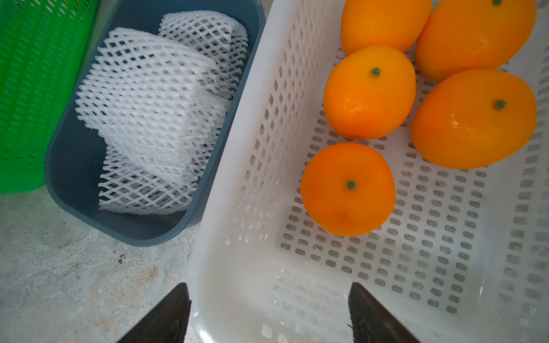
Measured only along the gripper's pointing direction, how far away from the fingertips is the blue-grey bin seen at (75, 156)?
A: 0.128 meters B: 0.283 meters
A
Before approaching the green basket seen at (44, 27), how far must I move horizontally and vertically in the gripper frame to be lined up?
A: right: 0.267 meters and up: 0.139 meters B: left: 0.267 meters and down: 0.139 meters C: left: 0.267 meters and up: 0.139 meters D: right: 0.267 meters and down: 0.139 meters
C
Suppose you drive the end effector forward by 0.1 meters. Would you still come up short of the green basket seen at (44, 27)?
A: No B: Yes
B
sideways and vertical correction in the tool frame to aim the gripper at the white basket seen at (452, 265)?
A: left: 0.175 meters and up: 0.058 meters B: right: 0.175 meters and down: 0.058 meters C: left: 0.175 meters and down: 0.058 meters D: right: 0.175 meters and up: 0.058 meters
B
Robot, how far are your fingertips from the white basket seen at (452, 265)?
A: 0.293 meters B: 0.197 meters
B
